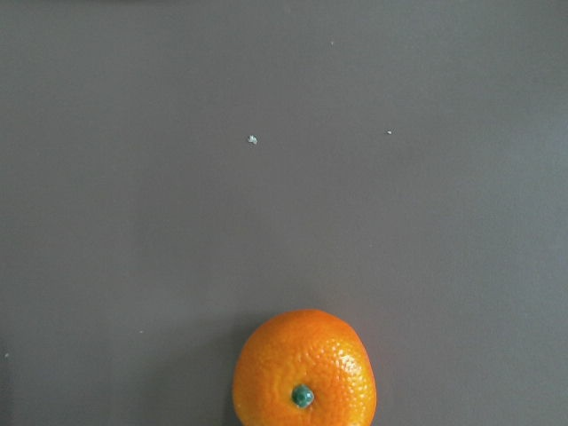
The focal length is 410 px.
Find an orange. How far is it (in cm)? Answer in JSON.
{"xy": [304, 372], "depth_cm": 18.5}
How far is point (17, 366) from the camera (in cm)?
25.6
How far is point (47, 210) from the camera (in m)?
0.266
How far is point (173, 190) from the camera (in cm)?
26.0
